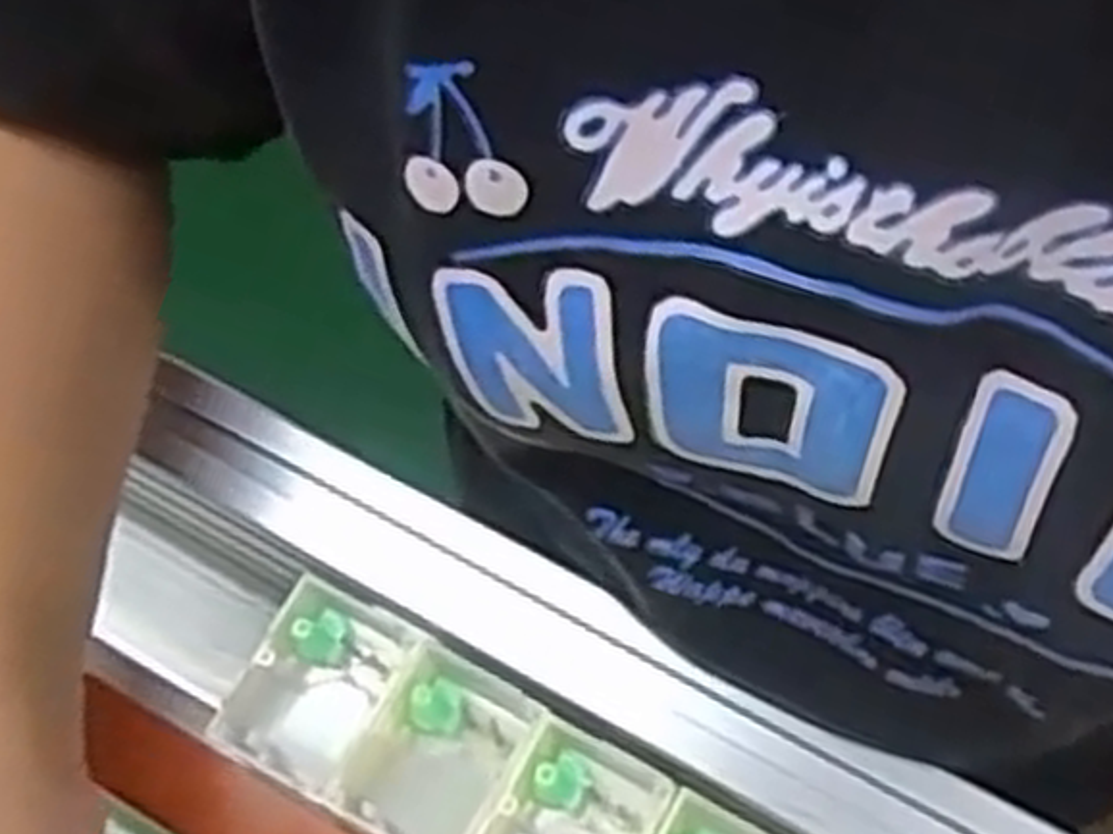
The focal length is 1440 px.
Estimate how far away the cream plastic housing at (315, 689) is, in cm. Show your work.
Edge pixels: (363, 602), (270, 776)
Actual size ≈ 4.9 cm
Apparent size = √((363 − 270)² + (776 − 602)²) = 197 px
Distance = focal length × actual size / apparent size = 1440 × 4.9 / 197 = 35.8 cm
